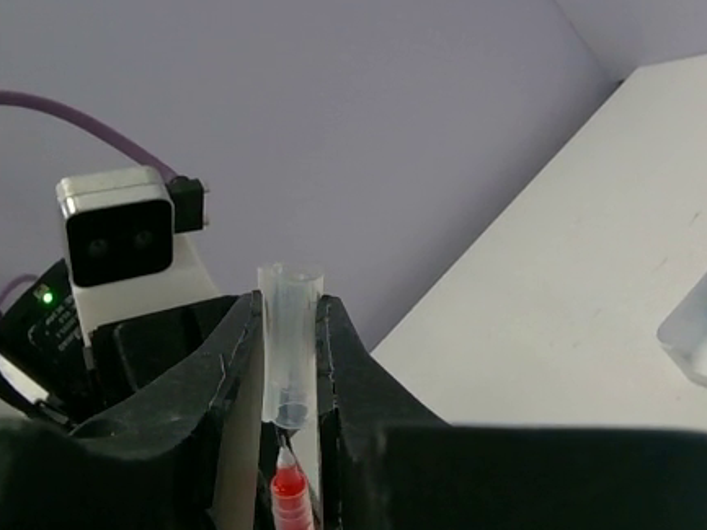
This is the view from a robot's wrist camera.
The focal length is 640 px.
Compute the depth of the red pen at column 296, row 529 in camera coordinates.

Approx. 163 mm.

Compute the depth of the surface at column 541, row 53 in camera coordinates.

Approx. 906 mm.

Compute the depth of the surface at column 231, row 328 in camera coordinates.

Approx. 121 mm.

